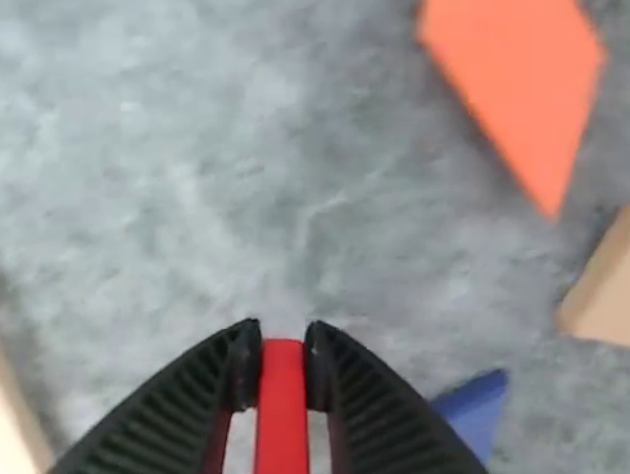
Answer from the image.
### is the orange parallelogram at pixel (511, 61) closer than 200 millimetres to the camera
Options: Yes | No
Yes

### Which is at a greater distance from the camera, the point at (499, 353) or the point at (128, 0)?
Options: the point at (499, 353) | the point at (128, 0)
the point at (499, 353)

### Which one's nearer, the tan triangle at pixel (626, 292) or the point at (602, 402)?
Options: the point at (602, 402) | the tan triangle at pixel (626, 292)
the tan triangle at pixel (626, 292)

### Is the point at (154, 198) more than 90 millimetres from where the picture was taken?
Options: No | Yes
Yes

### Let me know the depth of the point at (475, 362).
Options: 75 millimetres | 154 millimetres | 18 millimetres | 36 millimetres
154 millimetres

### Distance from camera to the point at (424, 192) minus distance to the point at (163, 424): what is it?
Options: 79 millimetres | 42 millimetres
42 millimetres

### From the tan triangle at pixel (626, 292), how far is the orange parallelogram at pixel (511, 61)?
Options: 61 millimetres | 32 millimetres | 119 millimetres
61 millimetres

